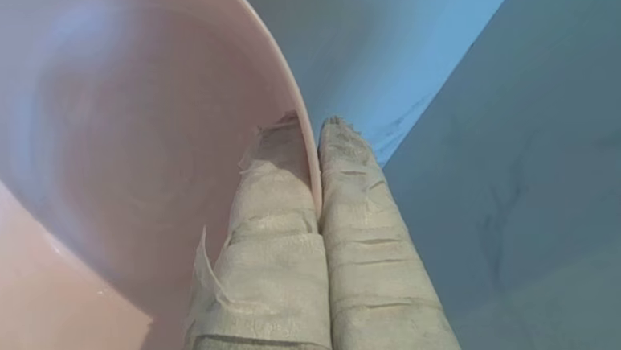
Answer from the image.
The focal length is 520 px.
The distance from the camera to the pale pink bowl at column 63, row 164 comes out to 6 inches.
In this image, the depth of the surface at column 438, row 165 is roughly 21 inches.
The surface at column 434, row 246 is at a depth of 21 inches.
From where the picture was taken, the surface at column 607, row 209 is about 16 inches away.
The distance of the surface at column 438, row 165 from the surface at column 18, row 107 is about 18 inches.
